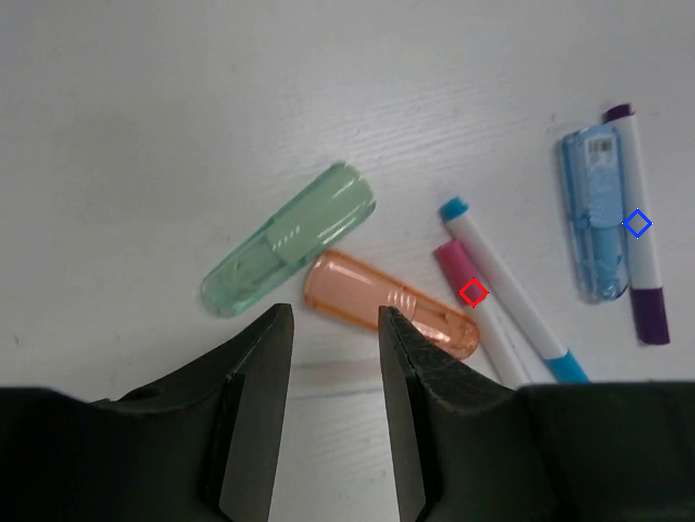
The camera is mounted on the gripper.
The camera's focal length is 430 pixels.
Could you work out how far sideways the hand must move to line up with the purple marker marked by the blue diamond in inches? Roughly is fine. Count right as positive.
6

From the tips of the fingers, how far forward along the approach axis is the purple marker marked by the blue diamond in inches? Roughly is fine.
3

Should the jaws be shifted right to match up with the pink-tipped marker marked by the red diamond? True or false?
True.

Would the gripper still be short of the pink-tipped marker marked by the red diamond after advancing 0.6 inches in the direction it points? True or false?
True.

